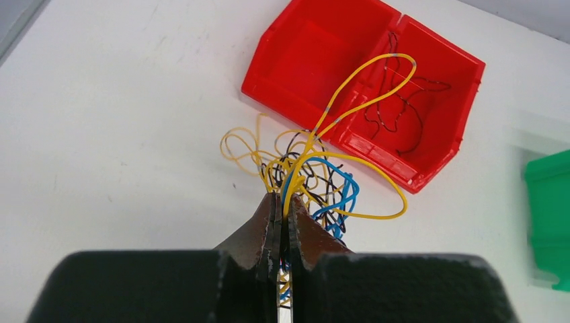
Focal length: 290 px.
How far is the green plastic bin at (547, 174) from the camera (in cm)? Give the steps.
Actual span ≈ 14.6 cm
Edge pixels: (547, 157), (547, 271)
Span in the image = 271 − 157 = 114 px
Depth = focal length × actual span ÷ span in the image = 290 × 14.6 ÷ 114 = 37.1 cm
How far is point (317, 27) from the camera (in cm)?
41.9
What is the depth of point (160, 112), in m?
0.343
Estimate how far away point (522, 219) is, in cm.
38.7
